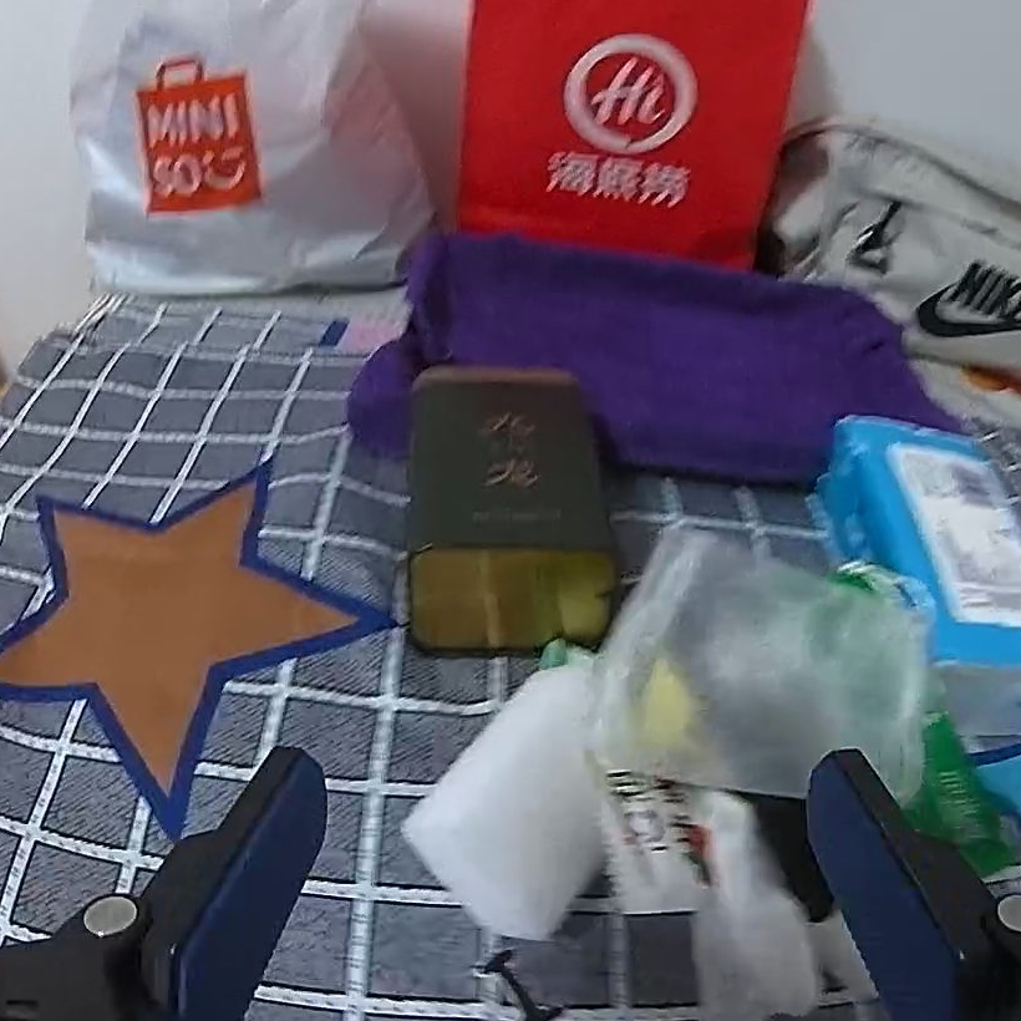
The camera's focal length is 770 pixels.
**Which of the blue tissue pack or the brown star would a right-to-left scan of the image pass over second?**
the brown star

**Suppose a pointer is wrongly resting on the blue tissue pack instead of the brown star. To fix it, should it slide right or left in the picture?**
left

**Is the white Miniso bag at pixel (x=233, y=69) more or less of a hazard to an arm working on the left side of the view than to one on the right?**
more

